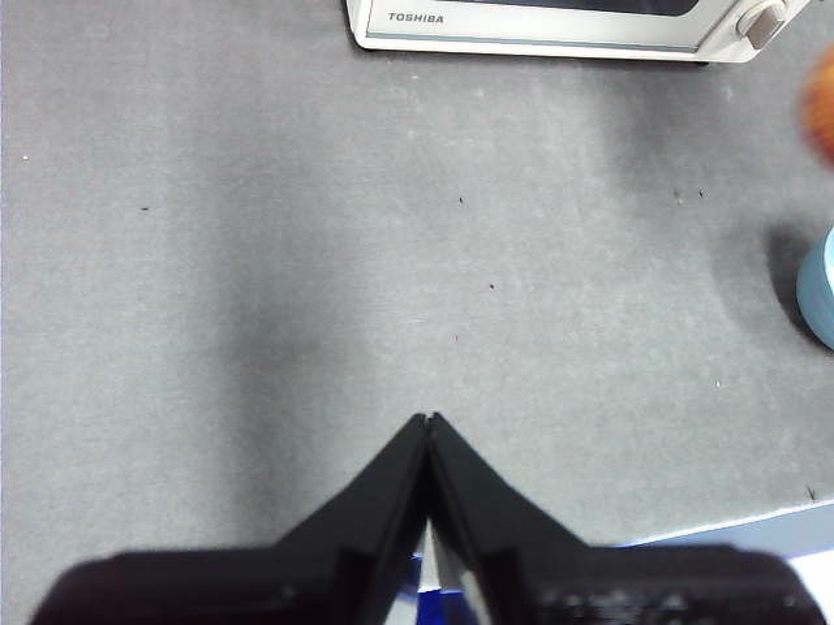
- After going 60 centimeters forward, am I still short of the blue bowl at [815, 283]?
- nope
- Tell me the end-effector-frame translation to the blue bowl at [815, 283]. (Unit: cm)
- The gripper should go 29.2 centimeters to the right, 6.5 centimeters down and 32.3 centimeters forward.
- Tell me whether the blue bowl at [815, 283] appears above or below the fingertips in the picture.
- The blue bowl at [815, 283] appears above the fingertips in the picture.
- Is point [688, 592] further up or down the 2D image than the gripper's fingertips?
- Point [688, 592] is further down in the 2D image.
